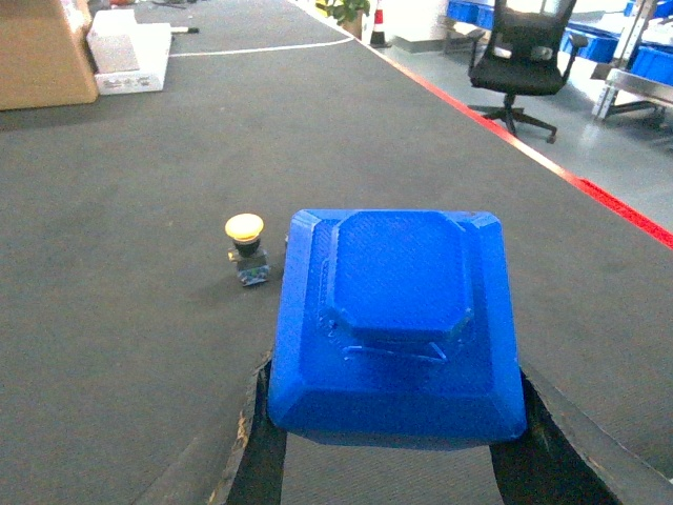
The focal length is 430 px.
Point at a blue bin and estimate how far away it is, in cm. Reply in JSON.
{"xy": [395, 349], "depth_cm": 6.9}
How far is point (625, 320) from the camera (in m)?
0.466
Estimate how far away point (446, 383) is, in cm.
7.1
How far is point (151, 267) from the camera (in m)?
0.522
